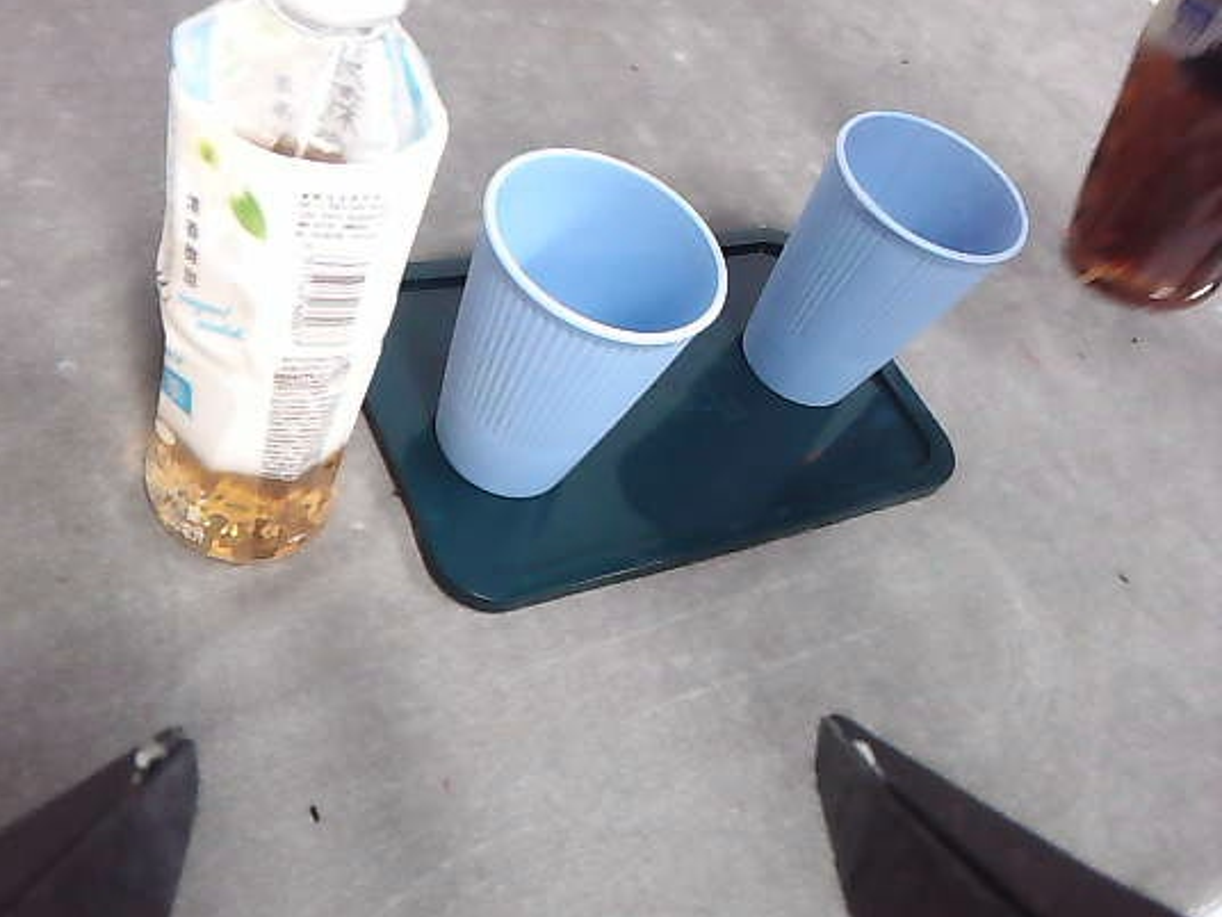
Operator: Let's figure out how wide the blue cup at <869, 245> is. [cm] Reply in plain English.
Robot: Best guess: 6.9 cm.
Operator: Please give distance of the bottle at <306, 119> from the tray at <717, 466>. [cm] Reply in plain English.
Robot: 26.0 cm
Operator: Figure out whether the bottle at <306, 119> or the tray is nearer the camera. Reply in plain English.
Robot: Pretty sure it's the bottle.
Operator: Looking at this photo, what's the depth of the blue cup at <869, 245>? [cm] Reply in plain English.
Robot: About 39.5 cm from the camera.
